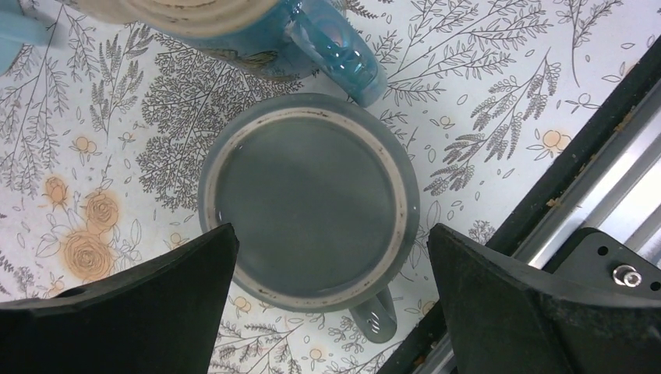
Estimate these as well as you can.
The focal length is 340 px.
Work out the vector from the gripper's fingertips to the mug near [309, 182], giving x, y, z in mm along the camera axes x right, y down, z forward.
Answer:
-10, -22, -3
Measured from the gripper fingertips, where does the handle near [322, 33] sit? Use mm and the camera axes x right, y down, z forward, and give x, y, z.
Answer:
-3, -78, -23
